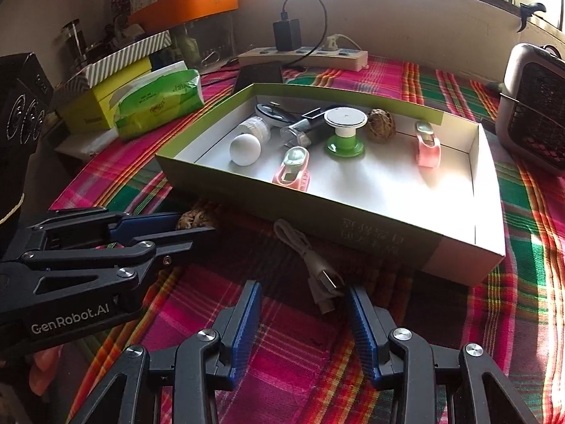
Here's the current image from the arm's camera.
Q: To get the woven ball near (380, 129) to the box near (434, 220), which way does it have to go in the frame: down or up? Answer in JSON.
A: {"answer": "down"}
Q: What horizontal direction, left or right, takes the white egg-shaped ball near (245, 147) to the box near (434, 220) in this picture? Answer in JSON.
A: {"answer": "right"}
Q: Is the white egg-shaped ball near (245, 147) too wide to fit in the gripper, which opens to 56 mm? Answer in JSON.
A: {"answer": false}
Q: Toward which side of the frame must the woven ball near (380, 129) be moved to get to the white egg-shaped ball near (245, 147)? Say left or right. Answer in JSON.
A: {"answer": "left"}
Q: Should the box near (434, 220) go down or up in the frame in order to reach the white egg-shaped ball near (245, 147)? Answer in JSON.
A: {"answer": "up"}
